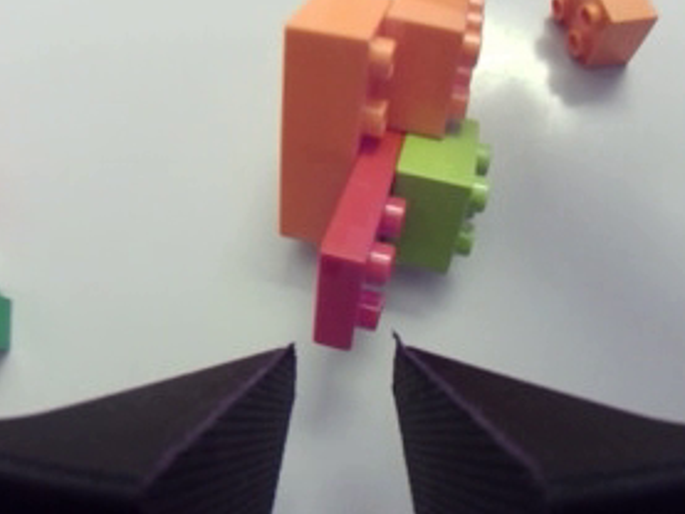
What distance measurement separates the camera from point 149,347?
6.70 inches

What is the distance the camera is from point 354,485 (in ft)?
0.518

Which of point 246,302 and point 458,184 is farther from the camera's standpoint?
point 246,302

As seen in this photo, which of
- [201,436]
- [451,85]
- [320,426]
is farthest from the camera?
[320,426]

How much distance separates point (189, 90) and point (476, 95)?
100 mm

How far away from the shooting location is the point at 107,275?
17.6 centimetres

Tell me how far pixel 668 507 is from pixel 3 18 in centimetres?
27.6

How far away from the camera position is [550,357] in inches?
6.33

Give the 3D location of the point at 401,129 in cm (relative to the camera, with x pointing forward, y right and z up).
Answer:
(13.8, 1.5, 3.2)

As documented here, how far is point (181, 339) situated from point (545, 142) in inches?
5.24

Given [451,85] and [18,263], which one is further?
[18,263]

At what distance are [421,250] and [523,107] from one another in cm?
6.9

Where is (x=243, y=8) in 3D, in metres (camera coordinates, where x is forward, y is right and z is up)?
(0.193, -0.037, 0.092)

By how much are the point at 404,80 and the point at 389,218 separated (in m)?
0.034

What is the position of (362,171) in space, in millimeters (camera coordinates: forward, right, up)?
(128, 5, 20)

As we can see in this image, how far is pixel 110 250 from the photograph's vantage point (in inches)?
6.99

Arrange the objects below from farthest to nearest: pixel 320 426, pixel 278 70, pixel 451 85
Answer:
pixel 278 70
pixel 320 426
pixel 451 85

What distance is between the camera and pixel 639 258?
0.539 feet

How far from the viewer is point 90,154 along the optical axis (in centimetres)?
18.6

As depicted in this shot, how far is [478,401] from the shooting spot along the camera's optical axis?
0.250ft

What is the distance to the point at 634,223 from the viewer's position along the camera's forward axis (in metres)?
0.166

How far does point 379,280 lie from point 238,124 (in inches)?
3.41
